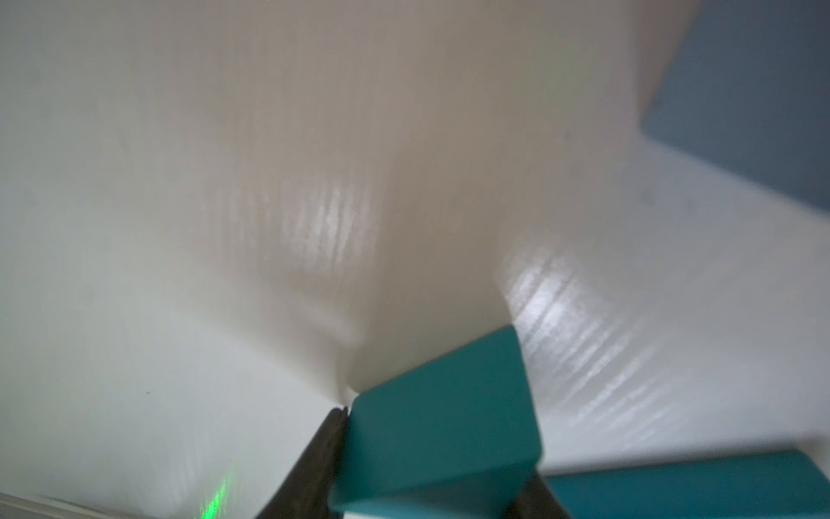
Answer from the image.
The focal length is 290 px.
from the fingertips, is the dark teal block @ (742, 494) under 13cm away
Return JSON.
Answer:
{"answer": true}
